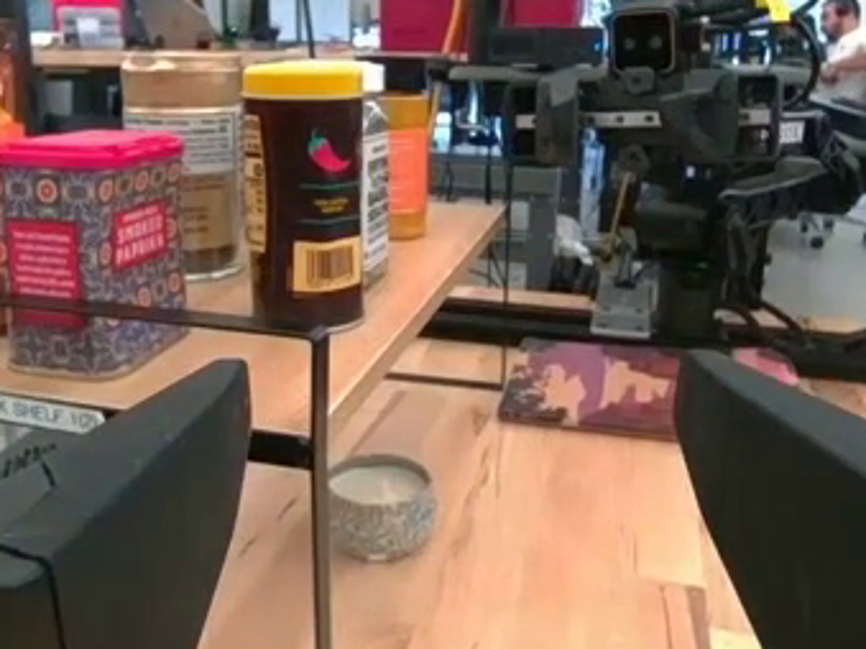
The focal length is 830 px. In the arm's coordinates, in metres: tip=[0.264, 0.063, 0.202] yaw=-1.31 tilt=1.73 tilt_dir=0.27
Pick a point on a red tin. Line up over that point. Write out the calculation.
Red tin: pixel (90, 256)
Going straight down, the gripper lands: below the picture
Error right in the picture ≈ -0.115 m
Error up in the picture ≈ 0.168 m
Picture right, in the arm's axes = (cos(yaw), sin(yaw)) = (cos(-1.31), sin(-1.31)) = (0.258, -0.966)
Picture up, in the arm's axes = (-sin(yaw), cos(yaw)) = (0.966, 0.258)
Move = error right × picture right + error up × picture up = -0.115 × (0.258, -0.966) + 0.168 × (0.966, 0.258) = (0.133, 0.154) m
Goal = tip + move = (0.264, 0.063) + (0.133, 0.154) = (0.397, 0.217) m
Length of the move = √(0.133² + 0.154²) = 0.203 m
Lined up before the move (within 0.02 m)? 0.203 ≥ 0.02, so no
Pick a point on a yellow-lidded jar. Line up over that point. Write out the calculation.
Yellow-lidded jar: pixel (307, 192)
Going straight down, the gripper lands: below the picture
Error right in the picture ≈ -0.047 m
Error up in the picture ≈ 0.219 m
Picture right, in the arm's axes = (cos(yaw), sin(yaw)) = (cos(-1.31), sin(-1.31)) = (0.258, -0.966)
Picture up, in the arm's axes = (-sin(yaw), cos(yaw)) = (0.966, 0.258)
Move = error right × picture right + error up × picture up = -0.047 × (0.258, -0.966) + 0.219 × (0.966, 0.258) = (0.199, 0.102) m
Goal = tip + move = (0.264, 0.063) + (0.199, 0.102) = (0.463, 0.165) m
Length of the move = √(0.199² + 0.102²) = 0.224 m
Lined up before the move (within 0.02 m)? 0.224 ≥ 0.02, so no
